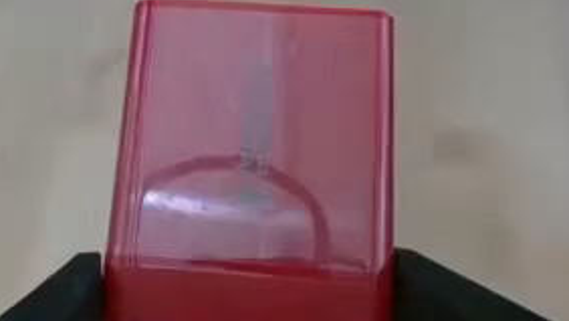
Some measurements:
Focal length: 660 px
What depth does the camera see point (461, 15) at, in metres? 0.410
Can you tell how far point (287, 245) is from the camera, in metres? 0.095
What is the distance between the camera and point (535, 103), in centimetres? 38.2
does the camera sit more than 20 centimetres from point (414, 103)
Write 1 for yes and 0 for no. 1
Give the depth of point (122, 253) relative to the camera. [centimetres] 9.3
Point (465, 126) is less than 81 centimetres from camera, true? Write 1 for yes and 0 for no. 1
